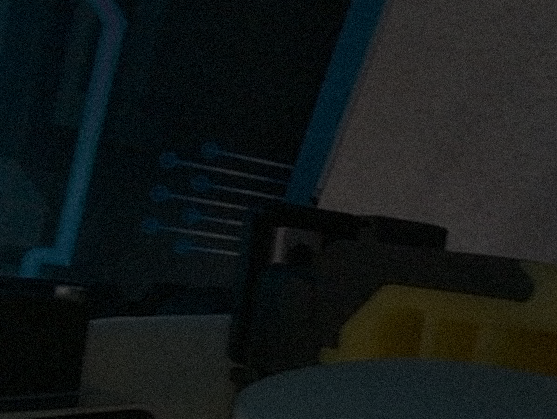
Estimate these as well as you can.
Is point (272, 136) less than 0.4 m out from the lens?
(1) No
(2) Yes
(1) No
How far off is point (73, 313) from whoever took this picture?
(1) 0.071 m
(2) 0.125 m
(2) 0.125 m
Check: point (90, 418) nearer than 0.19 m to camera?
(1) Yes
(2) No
(1) Yes
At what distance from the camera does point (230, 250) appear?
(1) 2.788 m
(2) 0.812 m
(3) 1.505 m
(2) 0.812 m
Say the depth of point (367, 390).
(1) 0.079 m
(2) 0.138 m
(1) 0.079 m
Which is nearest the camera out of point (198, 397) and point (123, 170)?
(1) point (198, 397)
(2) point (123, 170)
(1) point (198, 397)
